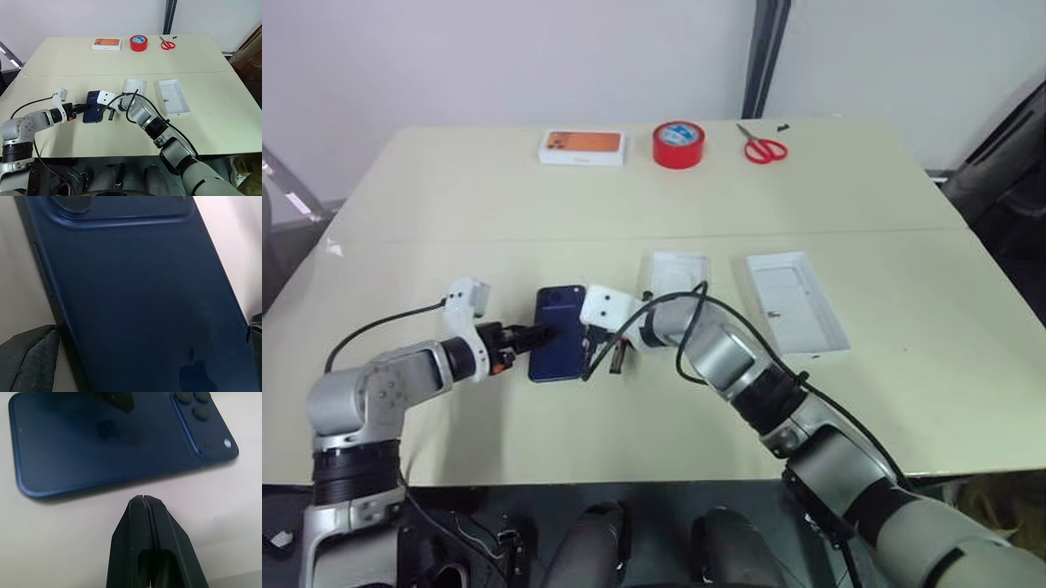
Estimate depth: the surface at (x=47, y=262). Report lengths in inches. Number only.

4

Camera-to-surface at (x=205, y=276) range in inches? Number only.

5

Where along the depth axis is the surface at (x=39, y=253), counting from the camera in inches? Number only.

4

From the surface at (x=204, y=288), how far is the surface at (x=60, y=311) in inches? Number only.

2

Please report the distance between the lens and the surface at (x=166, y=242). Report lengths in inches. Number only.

5

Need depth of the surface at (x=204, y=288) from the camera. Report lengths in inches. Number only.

5

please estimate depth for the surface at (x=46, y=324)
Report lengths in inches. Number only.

4

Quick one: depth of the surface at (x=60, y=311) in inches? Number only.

4

